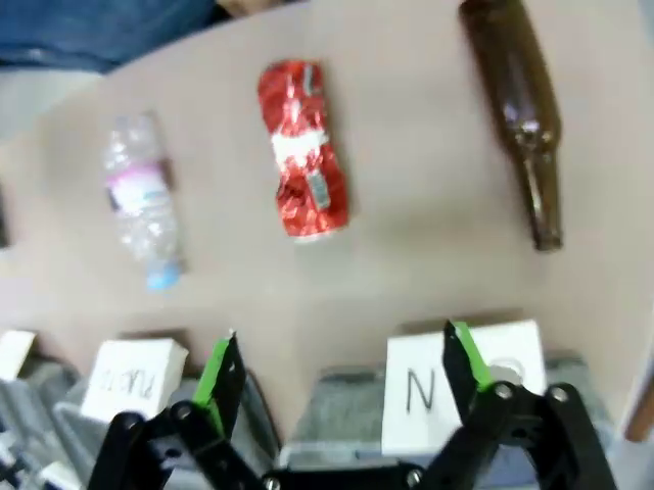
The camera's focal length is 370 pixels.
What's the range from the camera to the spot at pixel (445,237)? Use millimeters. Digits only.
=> 304
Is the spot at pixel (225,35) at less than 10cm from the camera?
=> no
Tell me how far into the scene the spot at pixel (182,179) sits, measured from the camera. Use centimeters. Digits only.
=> 34.6
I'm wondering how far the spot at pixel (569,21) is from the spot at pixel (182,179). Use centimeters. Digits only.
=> 38.9
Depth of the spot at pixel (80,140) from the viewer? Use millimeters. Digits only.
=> 366
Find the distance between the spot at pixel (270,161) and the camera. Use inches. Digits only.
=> 12.7
